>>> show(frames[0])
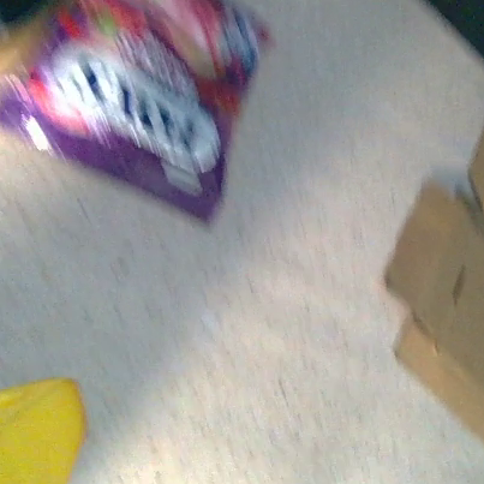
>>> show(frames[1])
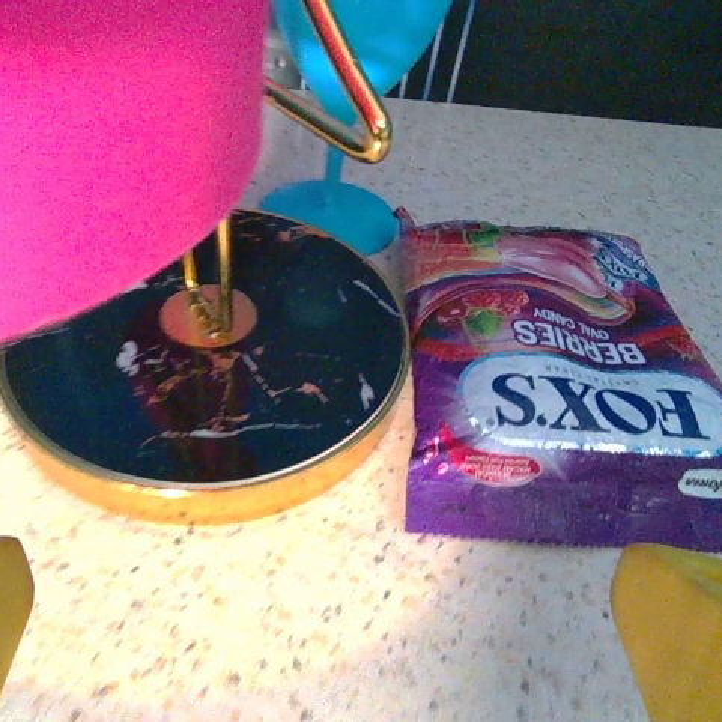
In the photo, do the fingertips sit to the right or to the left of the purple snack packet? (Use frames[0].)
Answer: Right.
